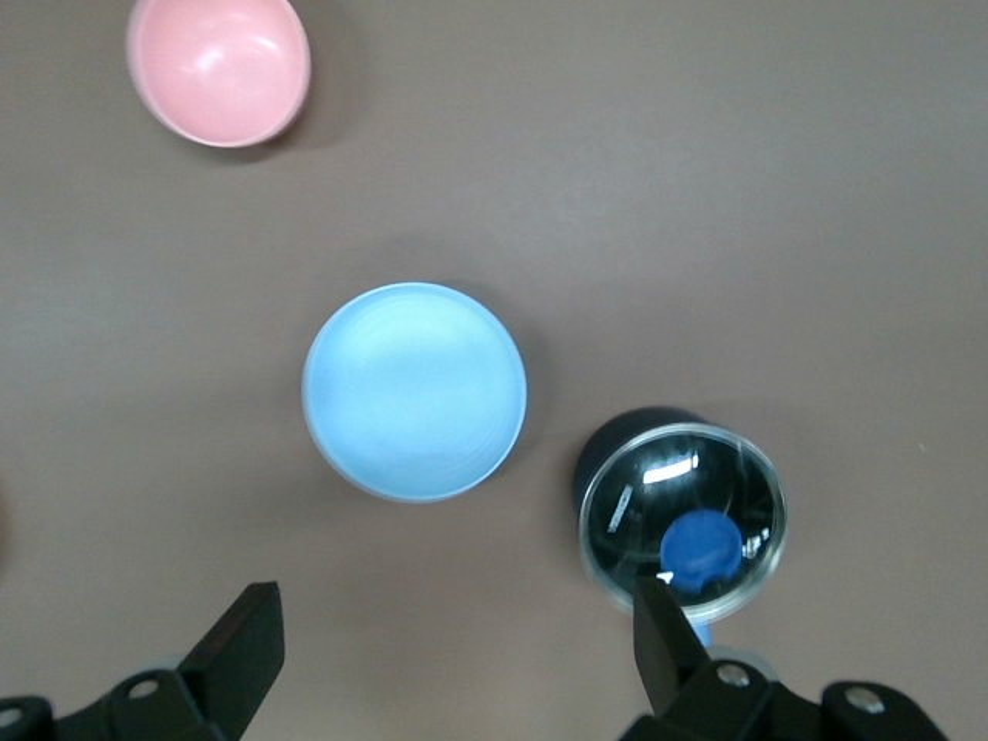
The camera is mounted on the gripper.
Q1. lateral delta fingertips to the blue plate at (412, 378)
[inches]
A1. 2.5 to the left

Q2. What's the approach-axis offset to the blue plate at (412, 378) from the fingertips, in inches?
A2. 15.5

